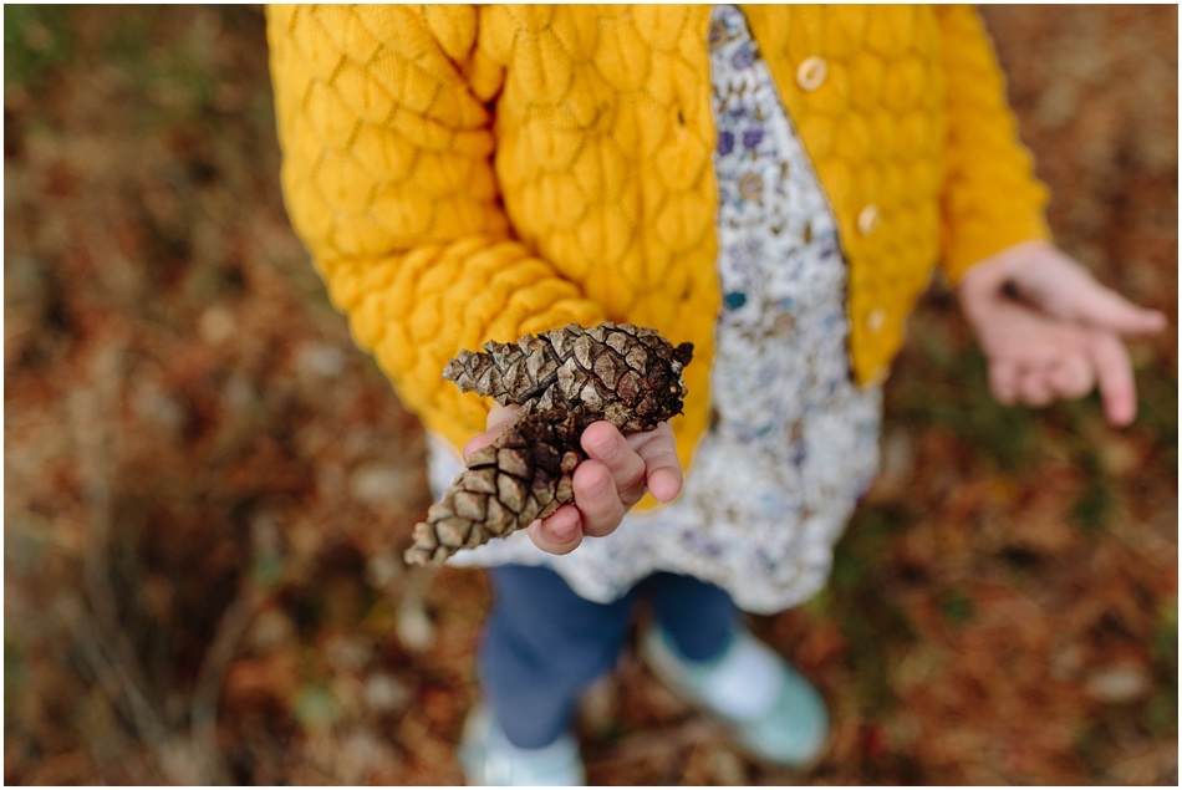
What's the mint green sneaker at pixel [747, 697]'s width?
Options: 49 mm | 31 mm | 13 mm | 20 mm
49 mm

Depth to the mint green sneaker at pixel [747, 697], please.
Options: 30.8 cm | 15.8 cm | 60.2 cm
60.2 cm

